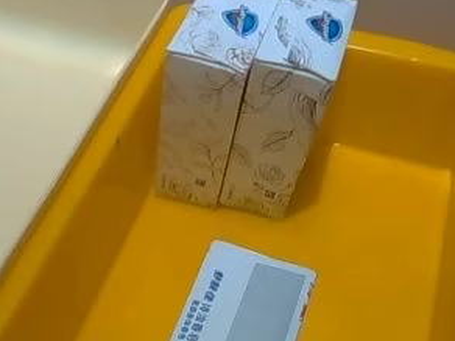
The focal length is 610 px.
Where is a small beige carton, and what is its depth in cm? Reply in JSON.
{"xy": [299, 55], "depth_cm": 25.1}
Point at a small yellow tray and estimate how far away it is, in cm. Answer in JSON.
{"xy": [401, 210], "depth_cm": 33.4}
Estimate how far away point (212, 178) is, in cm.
31.0
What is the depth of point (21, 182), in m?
0.352
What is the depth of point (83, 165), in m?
0.261
